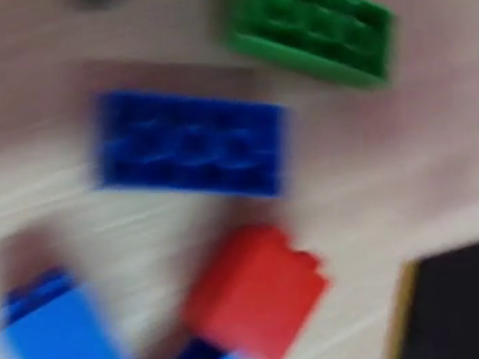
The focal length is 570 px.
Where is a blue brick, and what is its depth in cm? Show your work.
Position in the image: (162, 141)
Edge pixels: (101, 138), (283, 149)
Span in pixels = sqrt((283 - 101)^2 + (149 - 138)^2) = 182 px
Real span ≈ 6.2 cm
Depth = focal length * real span / span in pixels = 570 * 6.2 / 182 = 19.4 cm
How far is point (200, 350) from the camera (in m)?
0.200
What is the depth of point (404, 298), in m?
0.136
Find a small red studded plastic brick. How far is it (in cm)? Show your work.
Position in the image: (259, 289)
Edge pixels: (222, 348), (289, 240)
Span in pixels = sqrt((289 - 222)^2 + (348 - 240)^2) = 127 px
Real span ≈ 4.2 cm
Depth = focal length * real span / span in pixels = 570 * 4.2 / 127 = 18.9 cm
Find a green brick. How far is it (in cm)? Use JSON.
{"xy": [289, 19], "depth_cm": 19.5}
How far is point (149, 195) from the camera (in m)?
0.204
